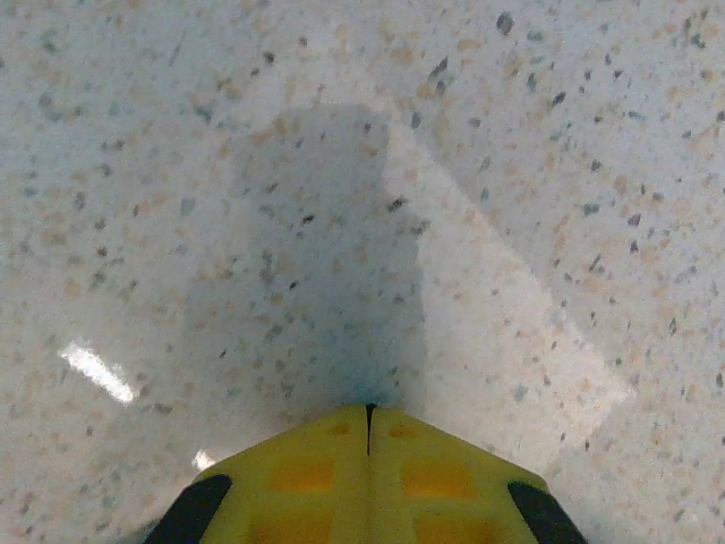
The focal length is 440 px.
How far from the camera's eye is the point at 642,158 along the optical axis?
0.301 ft

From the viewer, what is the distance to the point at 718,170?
0.309 ft

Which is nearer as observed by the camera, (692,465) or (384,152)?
(384,152)

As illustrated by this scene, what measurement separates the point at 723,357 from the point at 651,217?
41 millimetres

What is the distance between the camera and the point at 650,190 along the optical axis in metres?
0.09

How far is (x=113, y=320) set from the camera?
86mm

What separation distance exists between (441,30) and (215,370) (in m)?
0.08

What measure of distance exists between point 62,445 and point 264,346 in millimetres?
47

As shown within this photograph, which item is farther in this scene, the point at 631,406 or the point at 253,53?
the point at 631,406

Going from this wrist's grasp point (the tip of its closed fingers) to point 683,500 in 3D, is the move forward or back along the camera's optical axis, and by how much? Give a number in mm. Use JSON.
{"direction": "forward", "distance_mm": 20}

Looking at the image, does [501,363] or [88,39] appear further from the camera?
[501,363]

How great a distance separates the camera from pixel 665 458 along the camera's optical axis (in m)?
0.11

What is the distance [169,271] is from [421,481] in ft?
0.20

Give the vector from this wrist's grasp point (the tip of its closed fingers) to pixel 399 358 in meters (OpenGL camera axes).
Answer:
(0.007, 0.015, -0.002)

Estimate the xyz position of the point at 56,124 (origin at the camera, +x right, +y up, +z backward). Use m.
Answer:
(-0.055, 0.026, -0.078)

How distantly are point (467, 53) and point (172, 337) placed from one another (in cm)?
8.0

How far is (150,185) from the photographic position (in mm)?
82

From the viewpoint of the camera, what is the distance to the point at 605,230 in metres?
0.09

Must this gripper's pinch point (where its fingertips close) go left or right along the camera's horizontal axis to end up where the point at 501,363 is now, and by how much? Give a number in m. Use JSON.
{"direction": "right", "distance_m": 0.030}

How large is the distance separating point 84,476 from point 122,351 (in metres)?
0.03

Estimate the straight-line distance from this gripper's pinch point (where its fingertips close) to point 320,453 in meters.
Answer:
0.02

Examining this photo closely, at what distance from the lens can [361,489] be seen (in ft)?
0.20

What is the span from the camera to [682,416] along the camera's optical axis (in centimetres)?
10.7

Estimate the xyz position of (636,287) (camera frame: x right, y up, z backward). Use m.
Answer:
(0.061, -0.004, -0.098)

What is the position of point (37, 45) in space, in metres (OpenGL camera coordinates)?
(-0.056, 0.039, -0.075)
